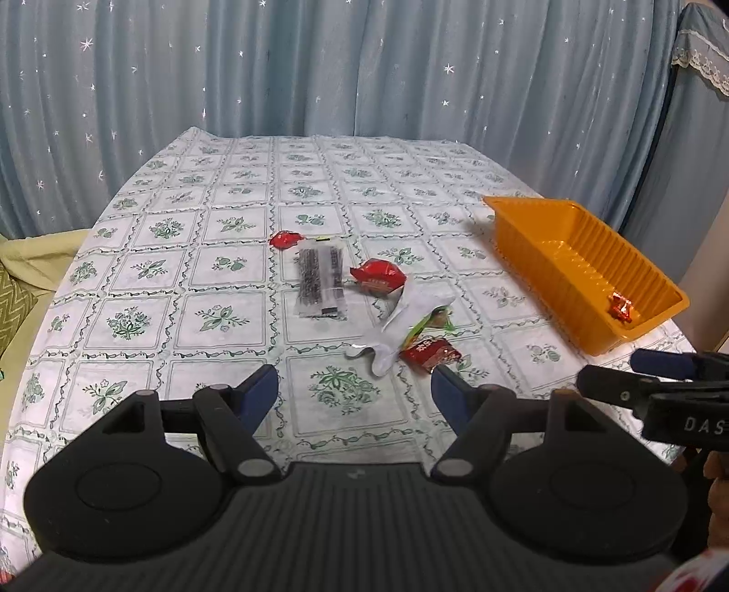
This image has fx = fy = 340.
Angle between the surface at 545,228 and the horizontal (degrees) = 73
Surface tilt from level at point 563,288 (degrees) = 69
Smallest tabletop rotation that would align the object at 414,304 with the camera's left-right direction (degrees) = 48
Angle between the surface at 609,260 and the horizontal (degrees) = 77
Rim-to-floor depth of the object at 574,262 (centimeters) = 6.3
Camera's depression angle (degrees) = 42
